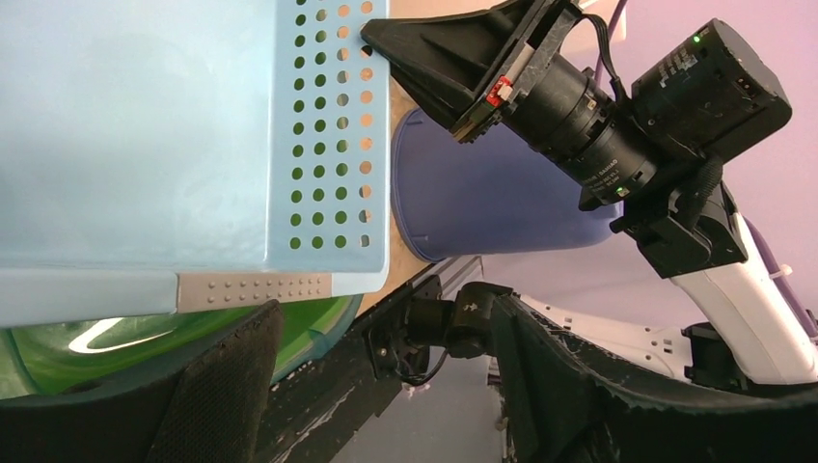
Operator: How far away along the pointing direction is the blue basket at column 194, row 111 from the gripper fingertips?
Robot: 4.8 inches
Operator: From the jaws, how far left or right is the blue basket at column 194, row 111?
Robot: 4.5 inches left
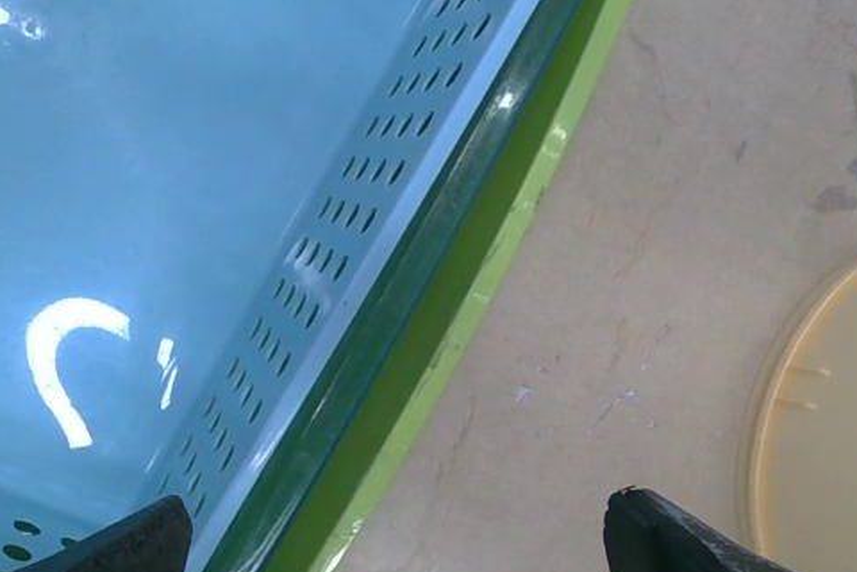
Operator: How far away along the pointing direction is the blue basket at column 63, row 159 from the gripper fingertips?
Robot: 6.1 inches
Operator: From the jaws, how far left or right is the blue basket?
Robot: 5.0 inches left
